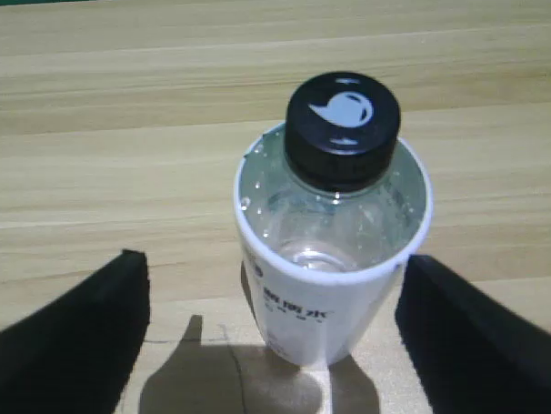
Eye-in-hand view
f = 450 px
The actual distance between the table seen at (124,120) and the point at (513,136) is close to 11.5 in.
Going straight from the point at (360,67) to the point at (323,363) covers 9.4 in.
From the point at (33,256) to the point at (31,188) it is 2.1 in.
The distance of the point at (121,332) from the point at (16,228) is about 9.6 in.
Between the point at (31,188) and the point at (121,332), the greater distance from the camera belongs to the point at (31,188).
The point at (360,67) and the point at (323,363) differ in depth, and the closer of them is the point at (323,363).
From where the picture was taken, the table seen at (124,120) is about 13.7 in away.
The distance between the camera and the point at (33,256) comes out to 11.6 in.
